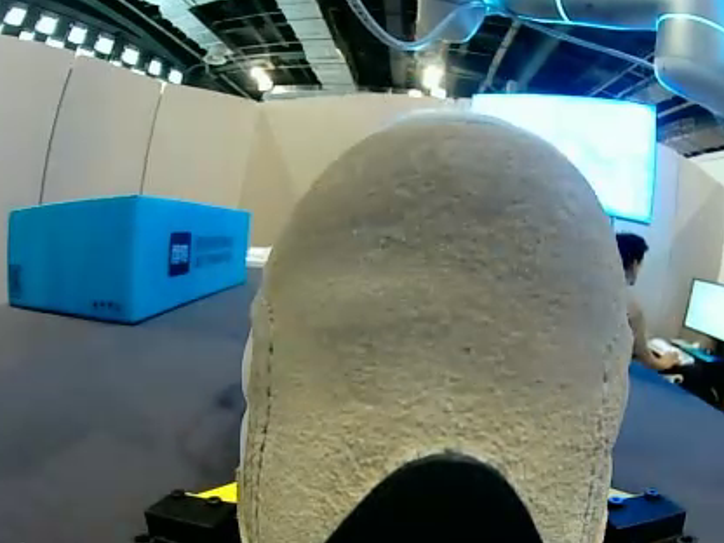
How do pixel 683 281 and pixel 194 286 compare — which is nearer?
pixel 194 286

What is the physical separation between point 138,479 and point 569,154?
6.575ft

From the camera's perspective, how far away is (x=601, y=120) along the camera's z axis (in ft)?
4.864

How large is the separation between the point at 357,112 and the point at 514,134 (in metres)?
2.591

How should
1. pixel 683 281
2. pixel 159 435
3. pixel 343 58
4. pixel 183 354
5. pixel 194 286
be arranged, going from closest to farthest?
pixel 159 435 < pixel 183 354 < pixel 194 286 < pixel 683 281 < pixel 343 58

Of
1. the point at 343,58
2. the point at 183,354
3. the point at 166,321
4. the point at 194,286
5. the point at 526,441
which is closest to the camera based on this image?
the point at 526,441

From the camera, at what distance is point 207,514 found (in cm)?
6.6

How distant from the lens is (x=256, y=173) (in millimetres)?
2621

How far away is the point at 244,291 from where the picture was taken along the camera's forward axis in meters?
0.616

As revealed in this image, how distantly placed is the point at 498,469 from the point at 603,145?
1.965 metres

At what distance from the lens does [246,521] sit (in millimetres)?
59

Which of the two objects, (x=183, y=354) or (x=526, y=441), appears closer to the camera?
(x=526, y=441)

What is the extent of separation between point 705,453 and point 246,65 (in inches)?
233.98

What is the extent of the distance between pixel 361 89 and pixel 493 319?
602.9cm

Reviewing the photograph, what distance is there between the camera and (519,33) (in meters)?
3.753

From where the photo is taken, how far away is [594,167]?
1.522 metres

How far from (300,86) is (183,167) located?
12.011 ft

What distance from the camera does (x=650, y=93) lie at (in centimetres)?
279.7

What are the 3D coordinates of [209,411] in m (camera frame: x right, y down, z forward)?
(-0.096, 0.080, 0.200)

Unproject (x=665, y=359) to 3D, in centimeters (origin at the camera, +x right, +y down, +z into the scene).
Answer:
(159.7, 40.2, 142.0)

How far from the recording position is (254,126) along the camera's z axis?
2638mm

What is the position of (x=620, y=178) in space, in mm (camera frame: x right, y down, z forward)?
(1210, -513, 1429)
